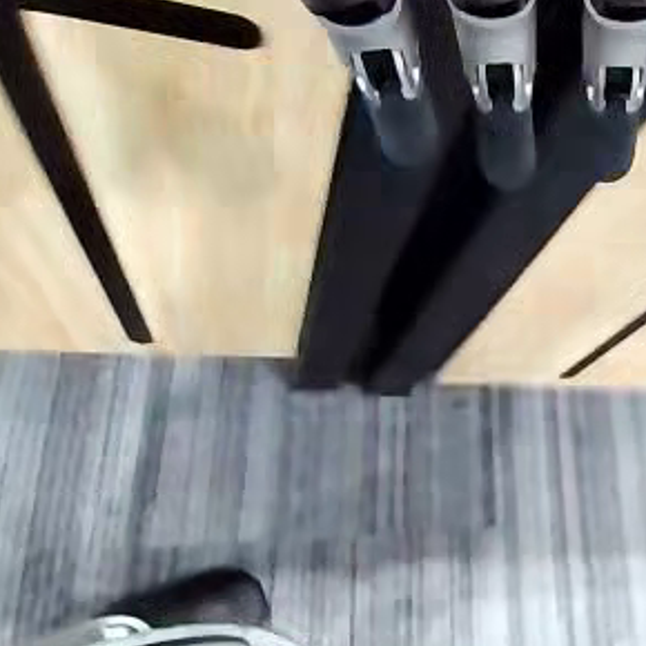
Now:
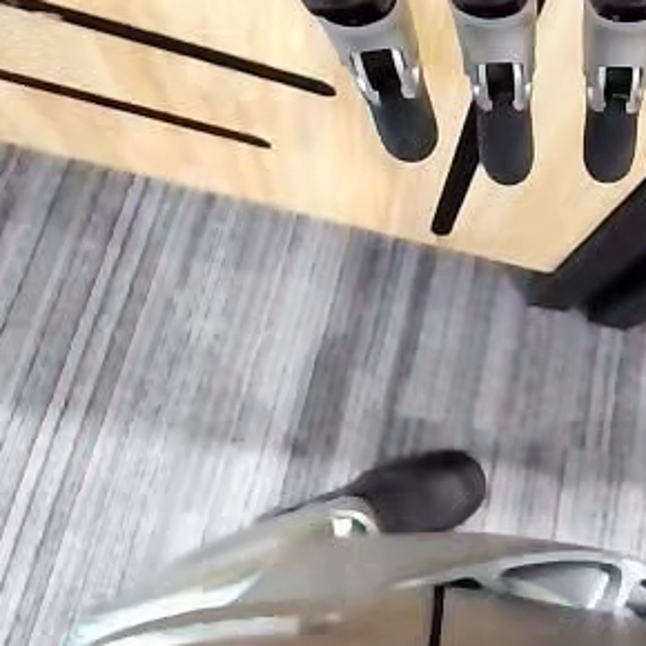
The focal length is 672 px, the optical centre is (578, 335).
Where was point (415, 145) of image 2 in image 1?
on the gripper
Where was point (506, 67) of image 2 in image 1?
on the gripper
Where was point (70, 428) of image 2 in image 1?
out of view
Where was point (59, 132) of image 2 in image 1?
out of view
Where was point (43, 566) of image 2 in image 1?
out of view
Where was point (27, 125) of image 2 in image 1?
out of view
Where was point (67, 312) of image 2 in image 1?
out of view
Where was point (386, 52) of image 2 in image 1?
on the gripper
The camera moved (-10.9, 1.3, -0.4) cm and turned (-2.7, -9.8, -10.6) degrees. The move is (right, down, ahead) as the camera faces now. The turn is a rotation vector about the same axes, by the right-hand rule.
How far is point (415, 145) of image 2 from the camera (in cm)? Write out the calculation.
Same point in image 1: it moves with the camera, so can't triangulate
Depth ≈ 18.3 cm
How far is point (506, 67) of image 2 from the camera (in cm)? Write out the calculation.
Same point in image 1: it moves with the camera, so can't triangulate
Depth ≈ 16.3 cm
